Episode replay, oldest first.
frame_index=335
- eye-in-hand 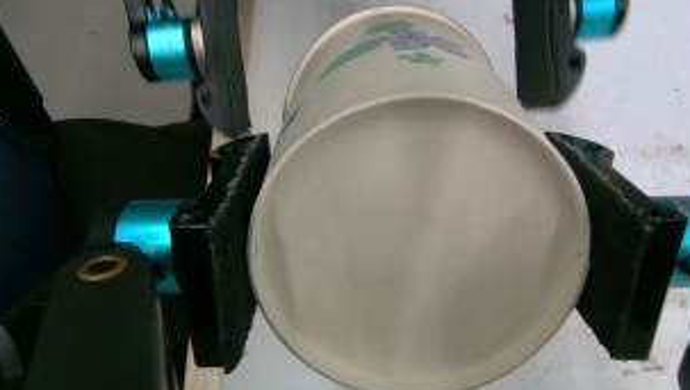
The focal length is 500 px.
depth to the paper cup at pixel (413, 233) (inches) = 3
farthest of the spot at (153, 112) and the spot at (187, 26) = spot at (153, 112)
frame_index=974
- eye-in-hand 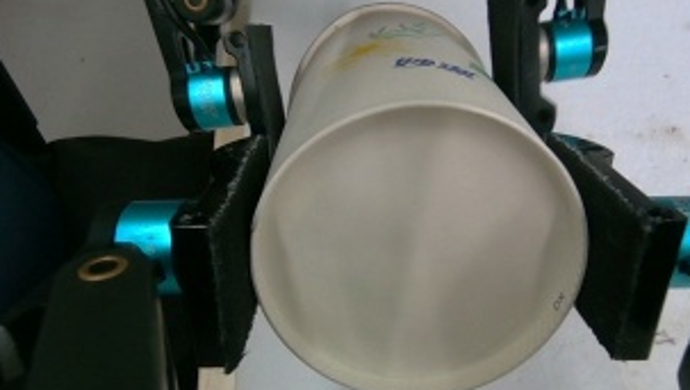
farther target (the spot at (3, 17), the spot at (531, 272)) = spot at (3, 17)
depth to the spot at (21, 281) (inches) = 11
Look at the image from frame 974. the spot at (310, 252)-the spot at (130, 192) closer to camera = spot at (310, 252)
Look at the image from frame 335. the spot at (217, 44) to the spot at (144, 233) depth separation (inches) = 2
